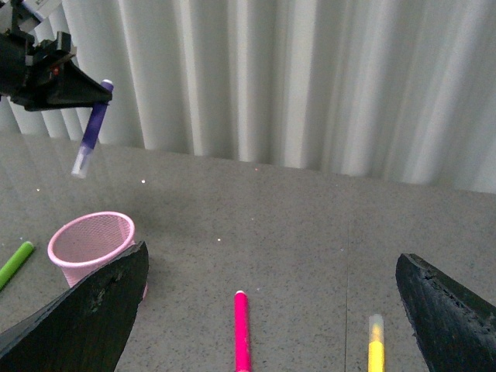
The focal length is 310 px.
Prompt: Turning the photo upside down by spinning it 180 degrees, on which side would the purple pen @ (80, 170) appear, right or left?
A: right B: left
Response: A

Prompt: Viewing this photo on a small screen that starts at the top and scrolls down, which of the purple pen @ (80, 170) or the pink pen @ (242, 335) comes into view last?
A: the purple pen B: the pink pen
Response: B

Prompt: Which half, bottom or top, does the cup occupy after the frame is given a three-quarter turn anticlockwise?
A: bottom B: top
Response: B

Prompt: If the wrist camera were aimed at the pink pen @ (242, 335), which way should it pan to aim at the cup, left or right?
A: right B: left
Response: B

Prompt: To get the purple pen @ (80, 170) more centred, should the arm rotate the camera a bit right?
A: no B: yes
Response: A

